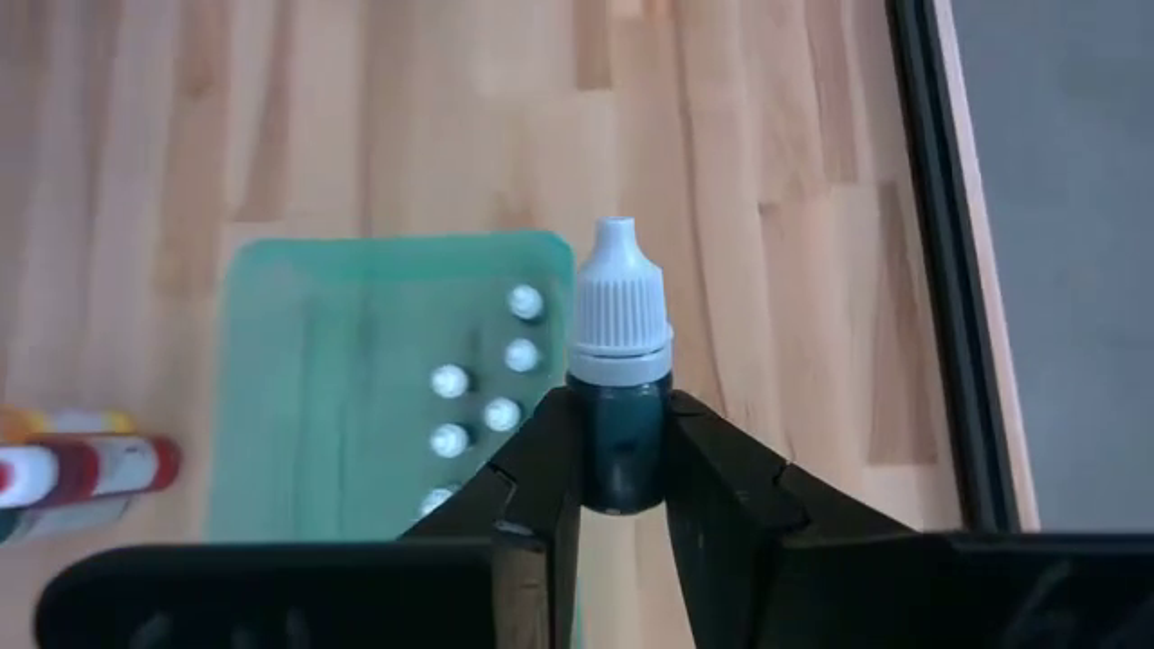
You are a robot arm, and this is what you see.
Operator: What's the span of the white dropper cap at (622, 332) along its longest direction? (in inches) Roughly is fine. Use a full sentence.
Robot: The overall length of the white dropper cap at (622, 332) works out to 1 inch.
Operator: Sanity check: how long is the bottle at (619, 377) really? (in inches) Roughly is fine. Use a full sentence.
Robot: Along its longest axis, the bottle at (619, 377) measures 2 inches.
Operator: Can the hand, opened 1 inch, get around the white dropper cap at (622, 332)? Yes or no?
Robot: yes
